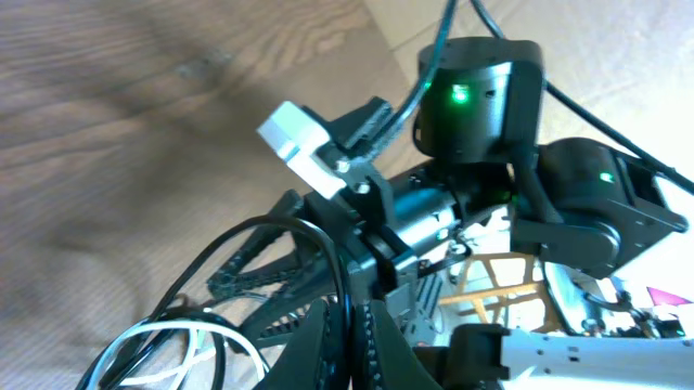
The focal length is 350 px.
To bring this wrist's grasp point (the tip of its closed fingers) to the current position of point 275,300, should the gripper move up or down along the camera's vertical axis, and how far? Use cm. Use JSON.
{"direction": "down", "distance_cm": 2.1}

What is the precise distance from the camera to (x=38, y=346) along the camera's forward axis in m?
0.232

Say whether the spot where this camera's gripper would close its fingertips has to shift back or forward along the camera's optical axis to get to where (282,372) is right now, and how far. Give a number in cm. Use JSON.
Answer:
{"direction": "back", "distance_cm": 3.6}

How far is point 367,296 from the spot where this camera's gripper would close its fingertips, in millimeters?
98

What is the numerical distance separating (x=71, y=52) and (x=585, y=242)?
1.353 ft

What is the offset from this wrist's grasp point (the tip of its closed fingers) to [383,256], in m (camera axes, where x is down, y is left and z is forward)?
(-0.002, -0.019, 0.091)

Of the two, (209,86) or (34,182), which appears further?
(209,86)

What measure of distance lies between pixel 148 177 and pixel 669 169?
39.5cm

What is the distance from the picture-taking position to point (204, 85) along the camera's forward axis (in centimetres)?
39.3

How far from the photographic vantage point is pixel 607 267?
7.95 inches

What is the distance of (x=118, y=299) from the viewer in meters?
0.274

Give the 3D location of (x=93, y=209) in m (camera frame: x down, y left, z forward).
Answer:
(0.011, 0.204, 0.278)

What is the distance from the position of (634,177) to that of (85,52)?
43.9 centimetres

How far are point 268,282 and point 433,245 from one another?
108 mm

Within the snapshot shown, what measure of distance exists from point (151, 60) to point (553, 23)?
67.5cm

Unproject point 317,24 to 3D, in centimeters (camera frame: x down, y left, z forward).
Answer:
(-29.5, 5.5, 60.4)

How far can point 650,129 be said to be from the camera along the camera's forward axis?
0.667m

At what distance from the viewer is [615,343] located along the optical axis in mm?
327

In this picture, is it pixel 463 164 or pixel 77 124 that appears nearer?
pixel 463 164

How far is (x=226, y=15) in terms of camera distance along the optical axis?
1.471 ft

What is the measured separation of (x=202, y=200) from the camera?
0.351m

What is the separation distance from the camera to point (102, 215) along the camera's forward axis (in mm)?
282

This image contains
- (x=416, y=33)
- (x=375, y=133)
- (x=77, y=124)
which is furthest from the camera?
(x=416, y=33)

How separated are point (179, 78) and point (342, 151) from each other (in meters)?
0.291

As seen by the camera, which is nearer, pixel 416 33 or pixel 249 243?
pixel 249 243

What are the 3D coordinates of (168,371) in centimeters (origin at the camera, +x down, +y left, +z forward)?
(13.6, 14.0, 27.0)

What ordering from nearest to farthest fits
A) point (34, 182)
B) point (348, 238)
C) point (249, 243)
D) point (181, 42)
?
1. point (348, 238)
2. point (249, 243)
3. point (34, 182)
4. point (181, 42)
